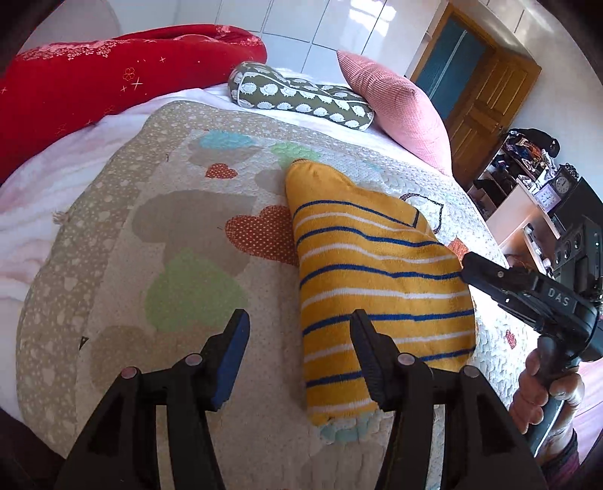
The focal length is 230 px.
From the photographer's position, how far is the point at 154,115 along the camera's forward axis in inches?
12.92

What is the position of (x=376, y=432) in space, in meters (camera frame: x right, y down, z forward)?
(0.067, 0.156, 0.150)

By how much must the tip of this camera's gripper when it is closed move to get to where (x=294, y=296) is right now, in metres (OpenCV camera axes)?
(-0.005, 0.007, 0.091)

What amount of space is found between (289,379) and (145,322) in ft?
0.43

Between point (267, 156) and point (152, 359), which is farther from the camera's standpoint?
point (267, 156)

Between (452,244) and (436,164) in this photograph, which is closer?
(452,244)

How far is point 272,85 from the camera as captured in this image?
17.59 inches

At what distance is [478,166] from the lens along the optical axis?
5.959ft

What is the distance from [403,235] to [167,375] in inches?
9.38

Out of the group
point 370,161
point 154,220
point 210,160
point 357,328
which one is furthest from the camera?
point 370,161

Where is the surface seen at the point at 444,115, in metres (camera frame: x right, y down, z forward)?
(1.997, -1.904, 2.301)

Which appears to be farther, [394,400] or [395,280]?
[395,280]

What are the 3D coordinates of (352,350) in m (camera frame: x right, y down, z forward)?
(0.036, 0.067, 0.146)

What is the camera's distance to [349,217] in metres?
0.22

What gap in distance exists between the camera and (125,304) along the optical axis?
6.20 inches

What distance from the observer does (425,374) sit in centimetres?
6.3

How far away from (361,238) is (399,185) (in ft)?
0.93

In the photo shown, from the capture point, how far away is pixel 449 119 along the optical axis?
2.25 metres

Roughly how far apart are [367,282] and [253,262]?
0.375 feet

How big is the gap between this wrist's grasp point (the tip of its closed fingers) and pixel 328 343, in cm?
4.2

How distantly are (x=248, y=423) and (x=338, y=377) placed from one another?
7.8cm

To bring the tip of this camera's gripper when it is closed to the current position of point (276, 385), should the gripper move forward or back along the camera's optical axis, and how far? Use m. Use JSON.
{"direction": "forward", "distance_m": 0.032}

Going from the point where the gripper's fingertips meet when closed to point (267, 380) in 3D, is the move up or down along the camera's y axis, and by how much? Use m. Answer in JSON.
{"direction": "down", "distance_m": 0.066}

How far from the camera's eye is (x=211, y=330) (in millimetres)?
176

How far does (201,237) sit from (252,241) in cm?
5.6

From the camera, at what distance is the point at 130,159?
0.26m

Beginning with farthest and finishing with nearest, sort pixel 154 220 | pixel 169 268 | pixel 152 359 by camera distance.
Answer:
pixel 154 220
pixel 169 268
pixel 152 359
